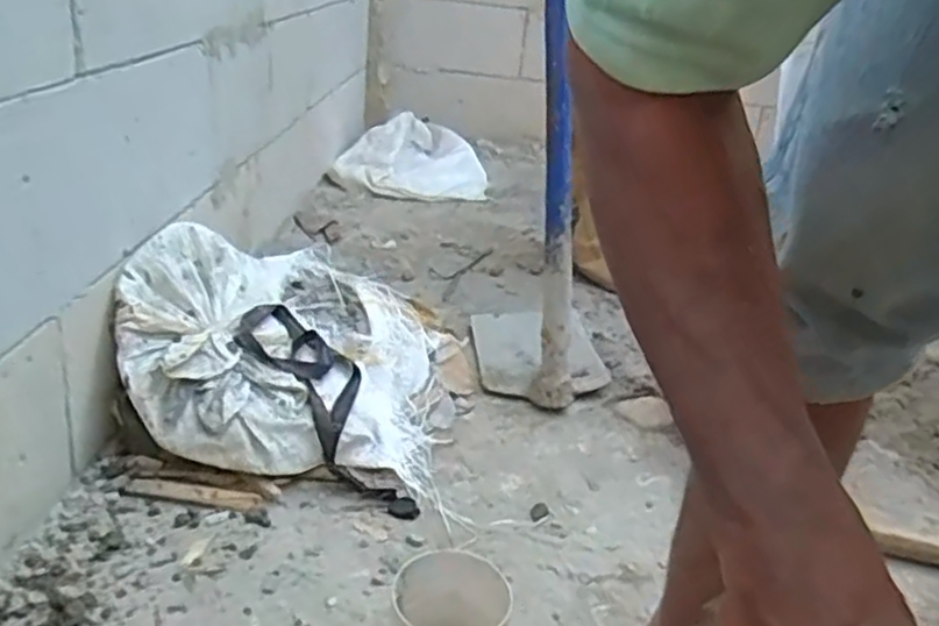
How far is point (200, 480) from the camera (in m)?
0.83
